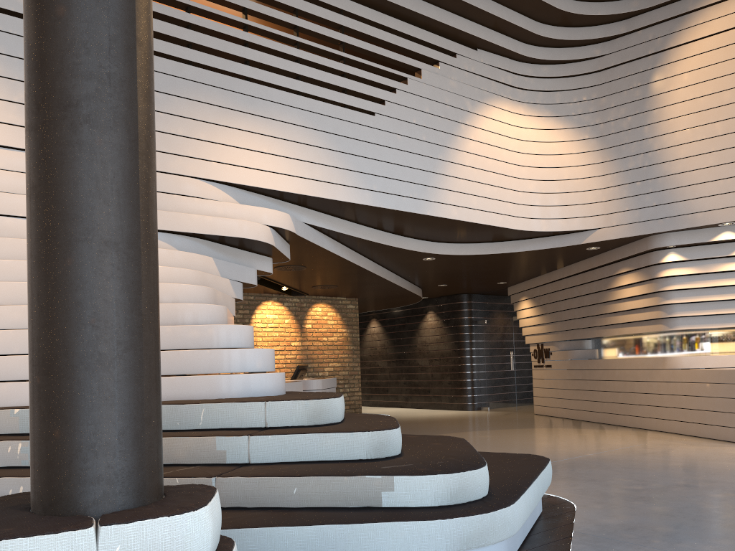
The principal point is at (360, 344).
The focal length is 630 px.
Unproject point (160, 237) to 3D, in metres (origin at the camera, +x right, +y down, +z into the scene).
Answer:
(-1.75, -0.93, 5.53)

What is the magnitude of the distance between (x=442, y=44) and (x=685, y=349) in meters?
5.41

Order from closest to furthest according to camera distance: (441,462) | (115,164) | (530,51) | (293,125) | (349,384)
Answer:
(115,164) < (441,462) < (293,125) < (530,51) < (349,384)

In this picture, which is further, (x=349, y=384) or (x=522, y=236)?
(x=349, y=384)

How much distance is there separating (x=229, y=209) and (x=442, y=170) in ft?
9.80

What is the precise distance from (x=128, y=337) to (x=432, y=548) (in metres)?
1.81

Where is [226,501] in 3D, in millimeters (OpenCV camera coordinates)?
(-696, 819, 3296)

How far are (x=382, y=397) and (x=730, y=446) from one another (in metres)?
10.1

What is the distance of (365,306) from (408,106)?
788 cm

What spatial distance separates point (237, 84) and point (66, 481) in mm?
5226

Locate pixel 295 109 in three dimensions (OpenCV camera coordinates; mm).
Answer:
(-665, -2407, 6493)

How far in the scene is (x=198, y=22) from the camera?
19.3 ft

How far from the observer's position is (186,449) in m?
3.67

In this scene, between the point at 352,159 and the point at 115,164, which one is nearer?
the point at 115,164

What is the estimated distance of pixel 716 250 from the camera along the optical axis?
817 cm

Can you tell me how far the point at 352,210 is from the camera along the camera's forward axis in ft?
23.8

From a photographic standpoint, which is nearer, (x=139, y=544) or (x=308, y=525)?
(x=139, y=544)

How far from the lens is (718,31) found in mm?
7758

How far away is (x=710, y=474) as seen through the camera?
18.9ft

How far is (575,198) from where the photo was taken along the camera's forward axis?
8781 millimetres

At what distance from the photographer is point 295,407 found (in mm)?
3879

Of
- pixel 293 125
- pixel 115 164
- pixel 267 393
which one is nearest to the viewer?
pixel 115 164

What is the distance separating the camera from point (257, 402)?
3.88 metres
